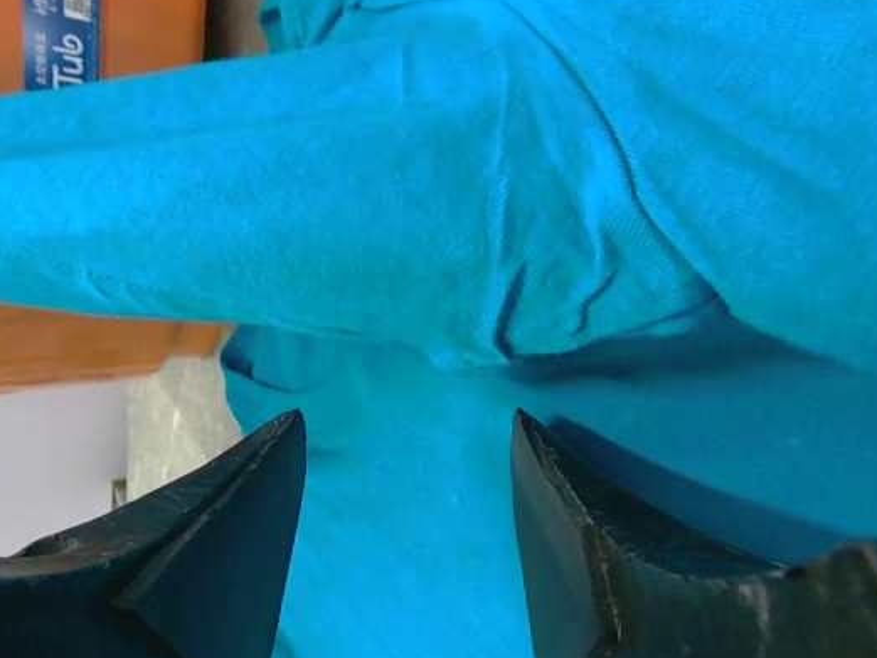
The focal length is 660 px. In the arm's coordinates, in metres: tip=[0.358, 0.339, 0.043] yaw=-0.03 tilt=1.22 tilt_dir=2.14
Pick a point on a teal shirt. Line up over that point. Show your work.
Teal shirt: pixel (623, 194)
Where the gripper would land: (501, 425)
Offset right in the image ≈ 0.071 m
Offset up in the image ≈ 0.038 m
Image right, in the arm's axes = (cos(yaw), sin(yaw)) = (cos(-0.03), sin(-0.03)) = (1.000, -0.030)
Image up, in the arm's axes = (-sin(yaw), cos(yaw)) = (0.030, 1.000)
Move = offset right * image right + offset up * image up = 0.071 * (1.000, -0.030) + 0.038 * (0.030, 1.000) = (0.072, 0.036) m
Goal = tip + move = (0.358, 0.339) + (0.072, 0.036) = (0.430, 0.375) m
Distance to move = sqrt(0.072^2 + 0.036^2) = 0.080 m
Lined up before the move (within 0.02 m)? 0.080 >= 0.02, so no
